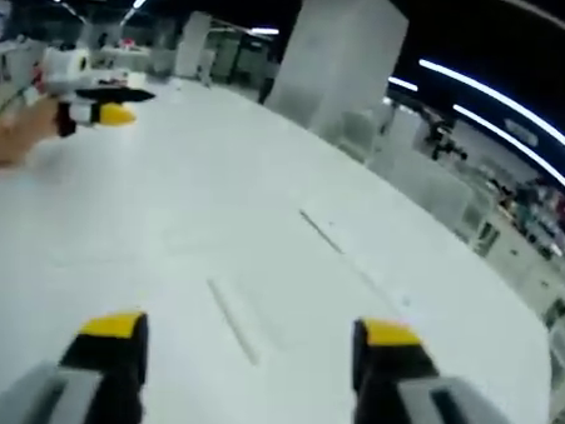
Query: Can you tell how far the short white strip at (232, 319) is from the camera?
Result: The camera is 229 mm from the short white strip at (232, 319).
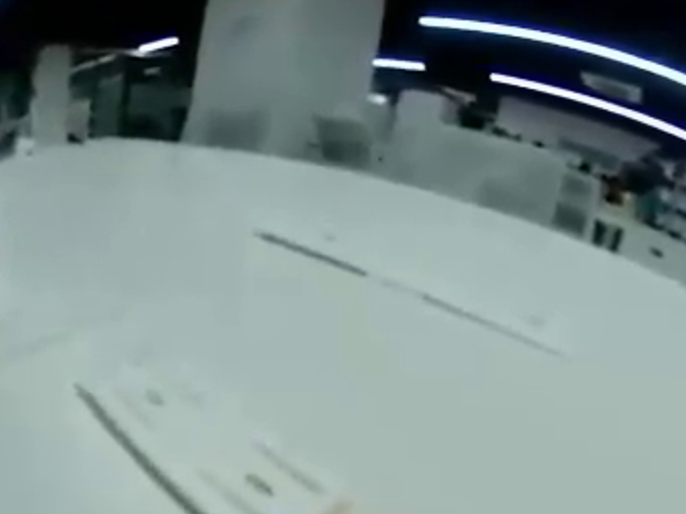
Query: Can you tell how far the long slotted socket holder at (199, 448) is from the camera?
Result: The camera is 125 mm from the long slotted socket holder at (199, 448).
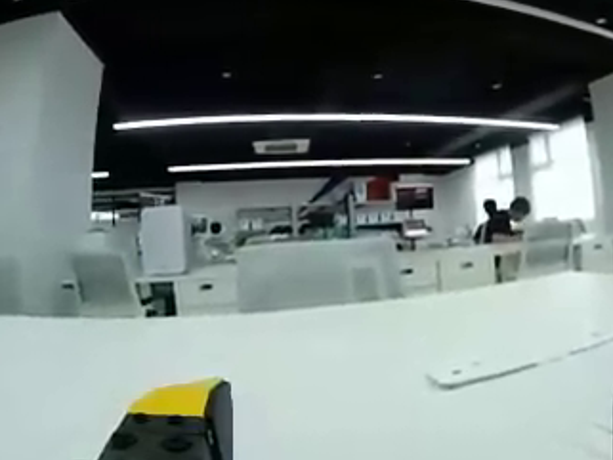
Query: Can you tell how far the long white strips at (524, 363) is from the camera?
Result: The camera is 448 mm from the long white strips at (524, 363).
